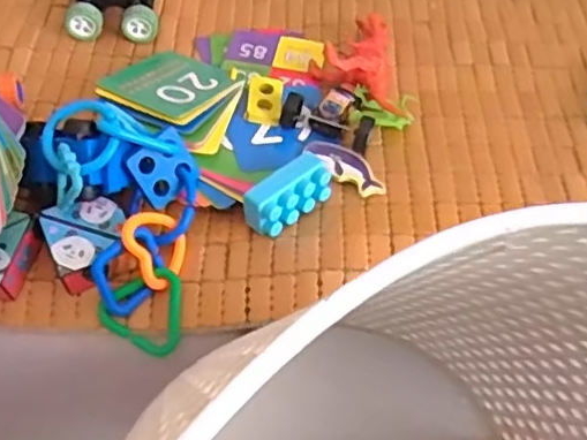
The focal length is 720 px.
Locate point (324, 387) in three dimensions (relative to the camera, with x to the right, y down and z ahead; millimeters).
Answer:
(22, 117, 500)

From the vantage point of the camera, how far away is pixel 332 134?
1.958 ft

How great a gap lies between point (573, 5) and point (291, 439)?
20.61 inches

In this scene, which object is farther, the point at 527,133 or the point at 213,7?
the point at 213,7

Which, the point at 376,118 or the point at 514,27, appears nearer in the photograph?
the point at 376,118

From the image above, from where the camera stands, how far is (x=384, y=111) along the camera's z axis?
0.602 m

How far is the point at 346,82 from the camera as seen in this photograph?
0.629m

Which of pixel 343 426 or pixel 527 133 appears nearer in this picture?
pixel 343 426

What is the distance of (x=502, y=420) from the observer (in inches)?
19.90

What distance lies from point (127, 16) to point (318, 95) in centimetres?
20.5

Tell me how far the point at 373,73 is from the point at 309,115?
0.247 ft

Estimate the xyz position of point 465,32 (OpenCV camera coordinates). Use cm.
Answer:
(16.6, -18.1, 69.4)

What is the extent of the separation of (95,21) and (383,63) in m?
0.269

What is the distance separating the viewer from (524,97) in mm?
634

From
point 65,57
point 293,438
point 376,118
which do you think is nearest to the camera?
point 293,438

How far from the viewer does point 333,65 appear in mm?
630

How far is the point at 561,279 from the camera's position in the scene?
29.0cm

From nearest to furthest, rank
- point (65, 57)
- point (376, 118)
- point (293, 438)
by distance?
1. point (293, 438)
2. point (376, 118)
3. point (65, 57)

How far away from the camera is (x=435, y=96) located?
631 millimetres

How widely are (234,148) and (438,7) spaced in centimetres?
28.0

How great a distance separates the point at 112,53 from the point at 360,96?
0.240 metres

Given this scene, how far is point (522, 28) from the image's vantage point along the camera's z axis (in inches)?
27.50

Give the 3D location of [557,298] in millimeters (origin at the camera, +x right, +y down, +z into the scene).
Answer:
(117, 35, 317)
